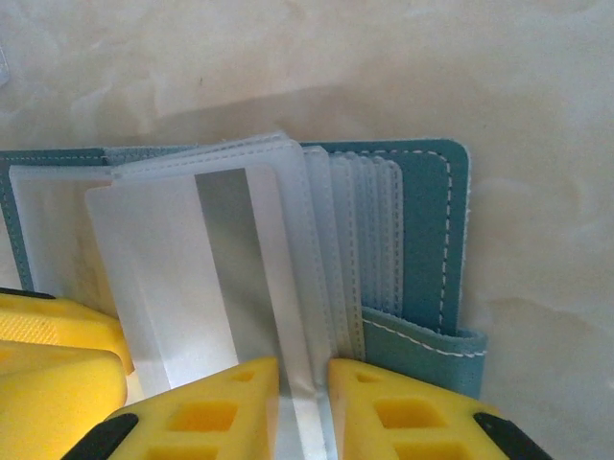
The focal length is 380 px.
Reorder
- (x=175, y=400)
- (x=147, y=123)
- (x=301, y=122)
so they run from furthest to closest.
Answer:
(x=147, y=123)
(x=301, y=122)
(x=175, y=400)

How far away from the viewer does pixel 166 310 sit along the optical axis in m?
0.100

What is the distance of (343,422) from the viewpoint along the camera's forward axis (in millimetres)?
75

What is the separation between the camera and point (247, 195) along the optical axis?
0.264ft

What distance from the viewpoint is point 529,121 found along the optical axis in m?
0.070

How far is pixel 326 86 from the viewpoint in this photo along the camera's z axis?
85 millimetres

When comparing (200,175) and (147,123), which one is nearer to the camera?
(200,175)

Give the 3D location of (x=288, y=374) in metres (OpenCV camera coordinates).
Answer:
(-0.004, 0.033, 0.089)

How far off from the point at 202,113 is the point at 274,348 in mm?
64

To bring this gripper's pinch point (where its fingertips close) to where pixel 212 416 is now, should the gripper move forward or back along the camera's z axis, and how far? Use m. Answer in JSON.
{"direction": "back", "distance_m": 0.022}

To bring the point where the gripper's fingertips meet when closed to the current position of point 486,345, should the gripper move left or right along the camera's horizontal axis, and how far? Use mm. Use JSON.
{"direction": "right", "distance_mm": 39}

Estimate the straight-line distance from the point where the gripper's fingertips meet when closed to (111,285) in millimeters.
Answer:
61

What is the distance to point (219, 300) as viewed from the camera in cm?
9.1

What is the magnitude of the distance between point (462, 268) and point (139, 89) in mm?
99

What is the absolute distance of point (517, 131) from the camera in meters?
0.072

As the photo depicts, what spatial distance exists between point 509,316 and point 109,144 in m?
0.121

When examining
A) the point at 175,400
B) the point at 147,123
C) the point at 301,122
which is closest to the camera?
the point at 175,400

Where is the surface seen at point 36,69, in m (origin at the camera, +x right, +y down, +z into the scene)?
(-0.091, -0.055, 0.125)

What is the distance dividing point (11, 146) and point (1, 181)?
0.015m

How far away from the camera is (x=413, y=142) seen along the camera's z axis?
7.5 centimetres

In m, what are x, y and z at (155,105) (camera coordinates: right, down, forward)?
(-0.043, -0.037, 0.107)

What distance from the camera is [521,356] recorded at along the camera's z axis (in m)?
0.081

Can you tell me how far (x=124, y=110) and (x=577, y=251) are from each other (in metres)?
0.121

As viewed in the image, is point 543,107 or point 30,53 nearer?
point 543,107

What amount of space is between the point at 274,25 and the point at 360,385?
8.2 cm

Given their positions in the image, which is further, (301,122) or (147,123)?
(147,123)

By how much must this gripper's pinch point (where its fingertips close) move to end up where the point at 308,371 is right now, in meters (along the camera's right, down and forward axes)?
(0.000, -0.003, -0.006)
